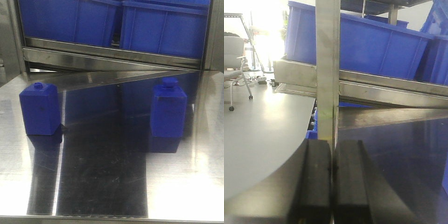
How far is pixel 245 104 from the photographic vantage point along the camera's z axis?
2.721 m

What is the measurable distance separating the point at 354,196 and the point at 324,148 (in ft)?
0.112

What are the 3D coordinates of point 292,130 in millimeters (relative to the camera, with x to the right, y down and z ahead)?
(-403, 169, 2104)

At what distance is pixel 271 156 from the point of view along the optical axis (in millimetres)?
1694

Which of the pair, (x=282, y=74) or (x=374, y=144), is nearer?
(x=374, y=144)

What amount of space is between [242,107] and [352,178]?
2769 mm

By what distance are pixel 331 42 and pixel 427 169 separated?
0.378m

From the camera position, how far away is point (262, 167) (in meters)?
1.563

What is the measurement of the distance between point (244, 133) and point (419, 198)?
6.362ft

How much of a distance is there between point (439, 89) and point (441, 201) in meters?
0.466

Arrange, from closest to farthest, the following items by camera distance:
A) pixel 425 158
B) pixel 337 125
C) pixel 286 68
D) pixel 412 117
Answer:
pixel 425 158 < pixel 337 125 < pixel 412 117 < pixel 286 68

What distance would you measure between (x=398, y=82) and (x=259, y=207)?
26.72 inches

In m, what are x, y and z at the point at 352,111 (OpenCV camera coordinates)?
(0.044, -0.002, 0.636)

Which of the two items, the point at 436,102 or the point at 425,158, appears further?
the point at 436,102

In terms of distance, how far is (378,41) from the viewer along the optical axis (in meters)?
0.722

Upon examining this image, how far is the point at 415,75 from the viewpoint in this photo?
2.607 ft

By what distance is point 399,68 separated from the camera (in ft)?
2.499

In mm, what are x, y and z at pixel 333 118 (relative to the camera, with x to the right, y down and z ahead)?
(-7, 19, 657)

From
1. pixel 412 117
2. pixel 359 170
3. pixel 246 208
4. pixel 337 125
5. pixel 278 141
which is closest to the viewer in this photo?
pixel 246 208

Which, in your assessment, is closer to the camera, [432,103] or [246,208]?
[246,208]

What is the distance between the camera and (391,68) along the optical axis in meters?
0.758

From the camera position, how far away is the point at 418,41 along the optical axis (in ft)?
2.413

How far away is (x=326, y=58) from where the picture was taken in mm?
606
